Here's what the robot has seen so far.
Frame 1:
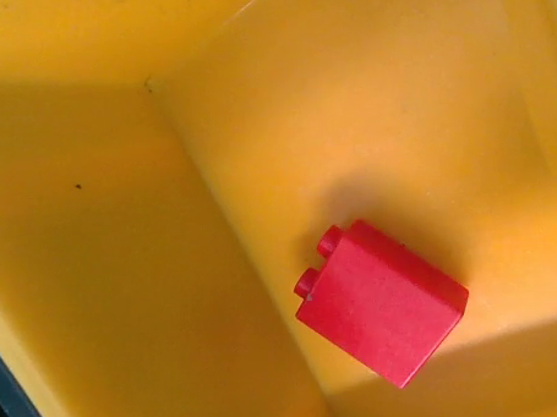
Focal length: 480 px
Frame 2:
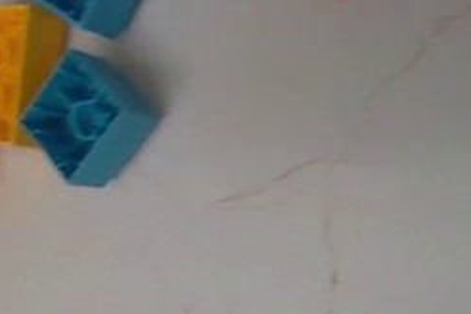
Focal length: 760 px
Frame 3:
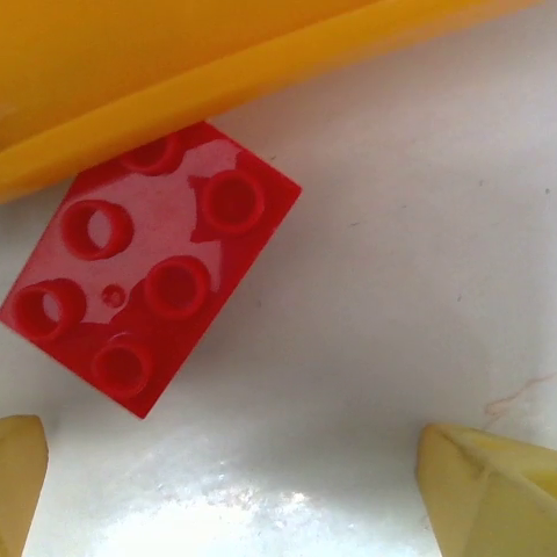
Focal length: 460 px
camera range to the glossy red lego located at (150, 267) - 7.4 centimeters
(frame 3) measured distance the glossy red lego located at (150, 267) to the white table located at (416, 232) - 5.1 centimeters
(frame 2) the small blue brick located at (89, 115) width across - 3.8 centimeters
